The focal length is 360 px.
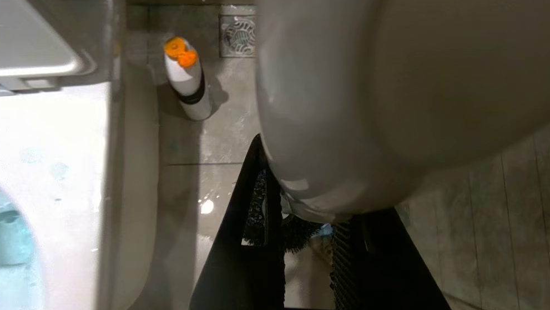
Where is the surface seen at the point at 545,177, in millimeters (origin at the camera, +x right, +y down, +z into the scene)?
(591, 49, 780)

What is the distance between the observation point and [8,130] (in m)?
0.34

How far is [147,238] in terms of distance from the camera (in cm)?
67.3

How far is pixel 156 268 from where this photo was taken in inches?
27.92

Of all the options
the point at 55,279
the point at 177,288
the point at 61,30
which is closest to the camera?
the point at 61,30

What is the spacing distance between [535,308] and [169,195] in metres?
0.79

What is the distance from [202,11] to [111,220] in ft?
1.95

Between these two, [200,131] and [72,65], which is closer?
[72,65]

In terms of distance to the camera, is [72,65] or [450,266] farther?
[450,266]

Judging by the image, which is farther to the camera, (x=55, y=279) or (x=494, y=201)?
(x=494, y=201)

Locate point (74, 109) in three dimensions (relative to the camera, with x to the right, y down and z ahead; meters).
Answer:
(-0.195, -0.044, 0.343)

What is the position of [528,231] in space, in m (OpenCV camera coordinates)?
(0.540, 0.163, 0.759)

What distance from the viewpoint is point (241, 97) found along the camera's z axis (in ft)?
2.54

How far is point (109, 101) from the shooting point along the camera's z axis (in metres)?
0.35

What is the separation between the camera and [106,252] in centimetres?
34.0

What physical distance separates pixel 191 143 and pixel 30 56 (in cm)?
47.5

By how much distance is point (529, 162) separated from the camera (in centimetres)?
78.4

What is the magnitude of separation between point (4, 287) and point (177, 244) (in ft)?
0.98

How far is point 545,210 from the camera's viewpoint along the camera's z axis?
768mm

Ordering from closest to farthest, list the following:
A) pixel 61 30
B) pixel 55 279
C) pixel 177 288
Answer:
1. pixel 61 30
2. pixel 55 279
3. pixel 177 288

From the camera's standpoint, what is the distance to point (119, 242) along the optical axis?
0.38 metres

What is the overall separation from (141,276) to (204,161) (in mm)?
252

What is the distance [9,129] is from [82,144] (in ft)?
0.23
